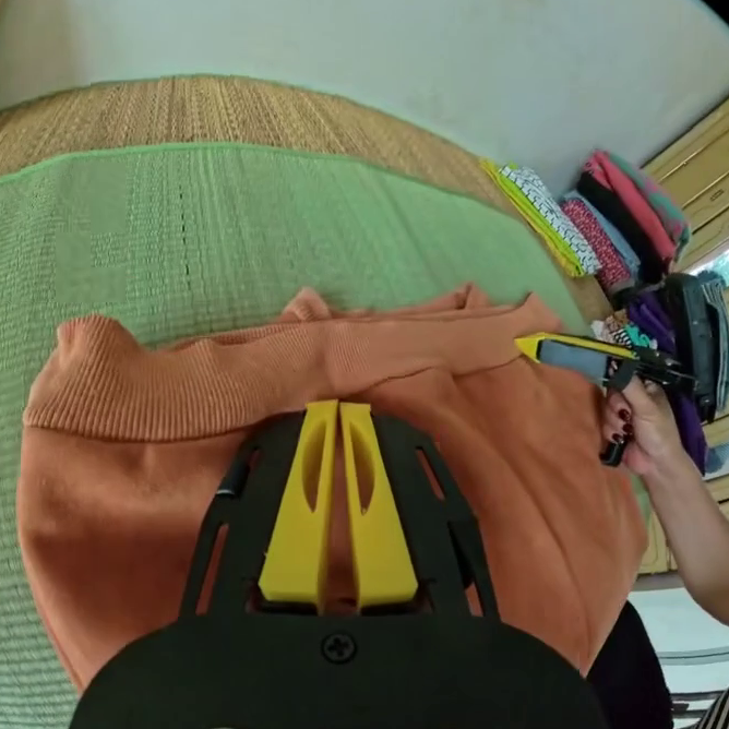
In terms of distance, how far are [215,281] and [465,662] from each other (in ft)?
0.841

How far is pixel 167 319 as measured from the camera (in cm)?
18.7

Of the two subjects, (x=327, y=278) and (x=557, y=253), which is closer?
(x=327, y=278)

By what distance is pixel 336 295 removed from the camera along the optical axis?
0.269 m

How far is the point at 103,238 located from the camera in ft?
0.609

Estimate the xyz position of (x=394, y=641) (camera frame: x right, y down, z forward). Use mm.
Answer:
(7, 49, 40)

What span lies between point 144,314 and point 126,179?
178 mm

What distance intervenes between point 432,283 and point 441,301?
0.038m

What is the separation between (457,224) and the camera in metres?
0.471

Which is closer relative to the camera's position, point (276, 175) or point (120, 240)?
point (120, 240)

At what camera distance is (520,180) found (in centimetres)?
73.6

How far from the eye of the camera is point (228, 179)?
27.6 cm

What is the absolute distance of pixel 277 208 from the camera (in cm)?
28.6

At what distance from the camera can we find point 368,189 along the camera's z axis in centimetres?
38.5

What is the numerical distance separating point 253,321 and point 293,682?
21.8 centimetres

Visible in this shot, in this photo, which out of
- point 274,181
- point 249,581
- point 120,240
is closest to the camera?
point 249,581

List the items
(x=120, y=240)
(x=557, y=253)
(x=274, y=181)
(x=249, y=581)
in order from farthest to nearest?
(x=557, y=253) > (x=274, y=181) > (x=120, y=240) > (x=249, y=581)

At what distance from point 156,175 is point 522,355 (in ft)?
1.450

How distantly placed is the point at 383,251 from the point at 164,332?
0.239 m

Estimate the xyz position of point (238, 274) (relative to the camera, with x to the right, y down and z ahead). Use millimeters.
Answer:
(-100, -75, 231)

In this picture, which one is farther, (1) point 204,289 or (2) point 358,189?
(2) point 358,189

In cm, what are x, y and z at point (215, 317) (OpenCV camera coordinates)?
(-10.7, -3.7, 20.6)

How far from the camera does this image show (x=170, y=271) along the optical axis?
0.668ft
